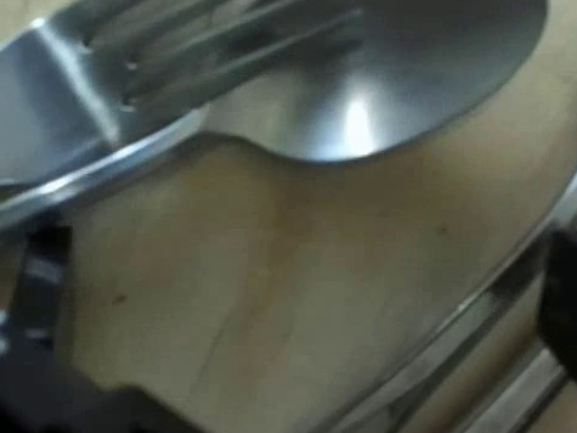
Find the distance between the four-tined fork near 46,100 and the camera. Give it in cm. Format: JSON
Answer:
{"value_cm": 13.5}
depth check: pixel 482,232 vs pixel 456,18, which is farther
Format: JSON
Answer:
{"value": "pixel 482,232"}
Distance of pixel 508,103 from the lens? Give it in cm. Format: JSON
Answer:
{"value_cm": 17.6}
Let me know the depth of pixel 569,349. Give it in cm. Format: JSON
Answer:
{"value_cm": 16.3}
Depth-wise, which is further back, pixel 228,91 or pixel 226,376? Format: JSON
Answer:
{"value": "pixel 226,376"}
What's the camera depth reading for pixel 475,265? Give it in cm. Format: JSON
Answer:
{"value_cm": 18.7}
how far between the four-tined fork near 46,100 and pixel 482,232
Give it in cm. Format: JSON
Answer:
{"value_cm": 9.2}
